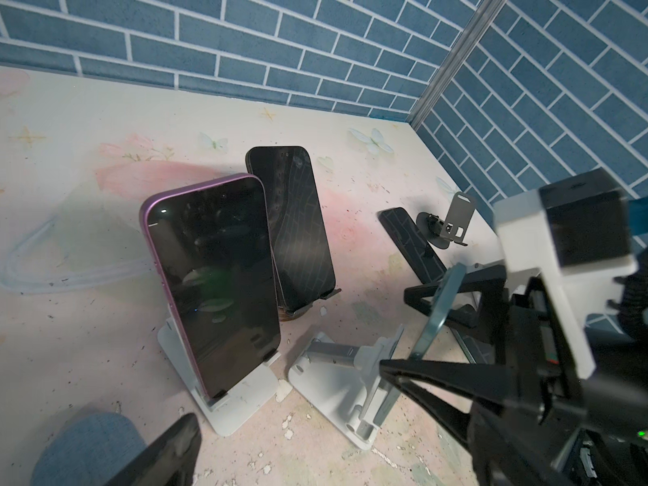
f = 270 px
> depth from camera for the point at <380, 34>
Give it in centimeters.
Approx. 60 centimeters
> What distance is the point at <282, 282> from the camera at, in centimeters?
Approx. 26 centimeters
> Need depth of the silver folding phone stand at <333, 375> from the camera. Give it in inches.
Approx. 12 inches
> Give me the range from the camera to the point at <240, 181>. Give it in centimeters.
Approx. 17 centimeters
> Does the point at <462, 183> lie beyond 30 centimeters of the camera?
Yep
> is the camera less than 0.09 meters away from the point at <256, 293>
Nope
